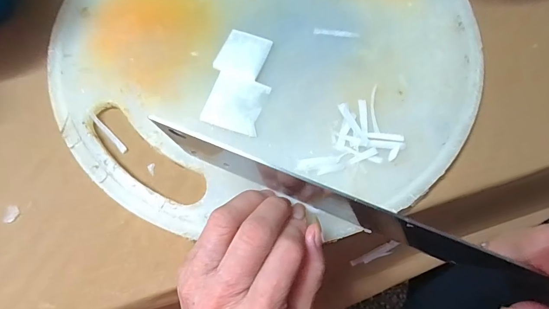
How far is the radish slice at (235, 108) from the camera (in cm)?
25.1
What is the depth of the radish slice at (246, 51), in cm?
26.5
